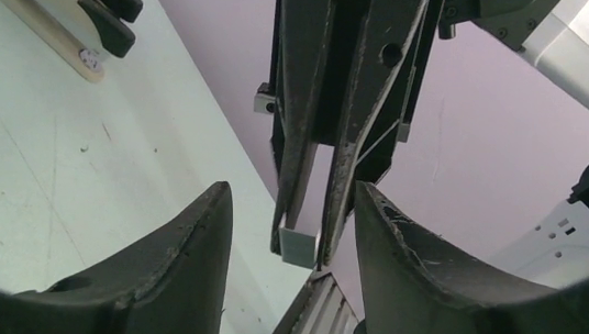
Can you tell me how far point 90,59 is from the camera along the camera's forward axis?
0.473 metres

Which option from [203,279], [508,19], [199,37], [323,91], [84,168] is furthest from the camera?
[199,37]

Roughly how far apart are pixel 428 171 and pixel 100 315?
73.6cm

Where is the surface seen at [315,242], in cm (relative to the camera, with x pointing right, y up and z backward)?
(0.7, -2.6, -16.4)

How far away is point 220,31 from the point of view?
794mm

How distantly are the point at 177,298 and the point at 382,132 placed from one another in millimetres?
146

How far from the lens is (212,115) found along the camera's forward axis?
71.4cm

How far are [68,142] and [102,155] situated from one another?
1.50 inches

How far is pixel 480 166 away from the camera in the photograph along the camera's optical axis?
2.390 ft

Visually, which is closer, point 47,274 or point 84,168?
point 47,274

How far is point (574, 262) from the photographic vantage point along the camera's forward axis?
1.255 ft

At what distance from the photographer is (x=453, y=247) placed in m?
0.094

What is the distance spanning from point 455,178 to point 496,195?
65 millimetres

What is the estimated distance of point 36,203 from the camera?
338mm

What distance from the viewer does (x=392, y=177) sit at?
761 millimetres

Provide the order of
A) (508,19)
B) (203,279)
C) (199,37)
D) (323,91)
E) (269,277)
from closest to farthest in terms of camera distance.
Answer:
(203,279) → (323,91) → (508,19) → (269,277) → (199,37)

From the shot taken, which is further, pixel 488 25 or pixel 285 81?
pixel 488 25

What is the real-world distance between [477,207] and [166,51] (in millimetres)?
531

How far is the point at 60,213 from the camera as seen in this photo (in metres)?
0.355

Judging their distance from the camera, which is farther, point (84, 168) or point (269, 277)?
point (269, 277)

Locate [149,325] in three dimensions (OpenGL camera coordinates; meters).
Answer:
(-0.019, -0.021, -0.064)

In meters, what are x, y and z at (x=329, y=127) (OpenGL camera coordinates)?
(0.014, 0.016, -0.192)

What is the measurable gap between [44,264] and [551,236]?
397 mm
